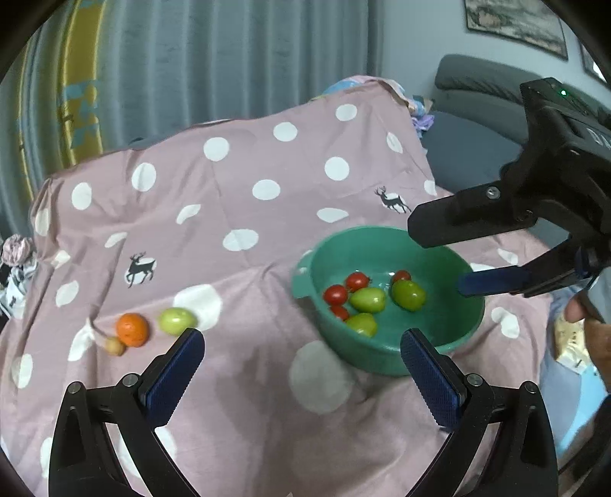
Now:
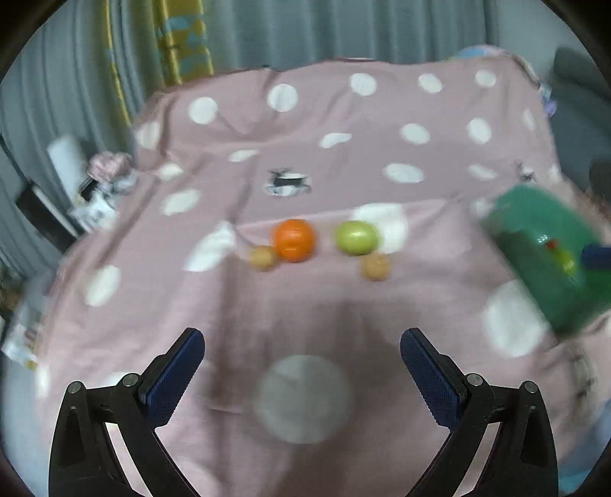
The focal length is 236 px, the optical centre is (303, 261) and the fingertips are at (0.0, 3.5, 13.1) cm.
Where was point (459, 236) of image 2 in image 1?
[265, 304]
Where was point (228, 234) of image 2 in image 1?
[89, 329]
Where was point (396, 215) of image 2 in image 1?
[211, 294]
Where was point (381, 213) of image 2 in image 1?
[196, 295]
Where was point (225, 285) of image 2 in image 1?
[91, 370]
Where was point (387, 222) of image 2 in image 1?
[204, 302]
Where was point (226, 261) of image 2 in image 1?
[90, 351]
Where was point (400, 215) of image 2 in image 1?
[214, 294]
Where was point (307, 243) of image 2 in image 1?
[140, 332]
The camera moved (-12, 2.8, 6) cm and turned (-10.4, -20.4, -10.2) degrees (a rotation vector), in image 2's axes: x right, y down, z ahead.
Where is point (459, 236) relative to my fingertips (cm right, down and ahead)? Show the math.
In image 1: (265, 304)
Lens distortion: too large to triangulate
Depth ≈ 21.8 cm
Right of the camera ≈ 17.3 cm
Down from the camera ≈ -2.7 cm
From the fingertips = (right, down, depth) − fingertips = (17.3, -2.7, 21.8) − (0.0, 3.5, 13.1) = (17.3, -6.2, 8.7) cm
Between the fingers? no
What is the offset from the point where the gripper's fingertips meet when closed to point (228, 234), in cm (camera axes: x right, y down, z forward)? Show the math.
In image 1: (89, 329)
Lens distortion: too large to triangulate
Depth ≈ 23.4 cm
Right of the camera ≈ -7.8 cm
Down from the camera ≈ -2.8 cm
From the fingertips = (right, down, depth) − fingertips = (-7.8, -2.8, 23.4) − (0.0, 3.5, 13.1) = (-7.8, -6.3, 10.3) cm
Between the fingers? no
